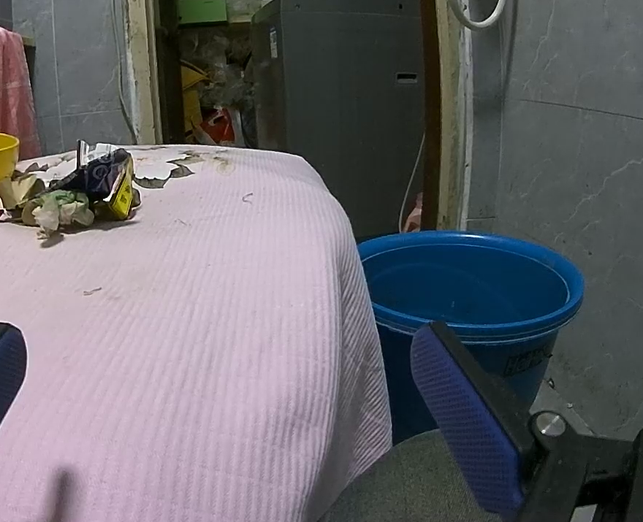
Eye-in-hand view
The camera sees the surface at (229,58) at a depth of 1629 mm.
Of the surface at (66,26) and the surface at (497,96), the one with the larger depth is the surface at (497,96).
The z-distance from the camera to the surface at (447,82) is 966 mm.
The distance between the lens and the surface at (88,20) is 714 mm.
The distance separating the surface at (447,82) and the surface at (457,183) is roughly 238 mm.
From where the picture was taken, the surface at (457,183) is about 1047 mm away.
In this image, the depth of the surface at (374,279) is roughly 546 mm.
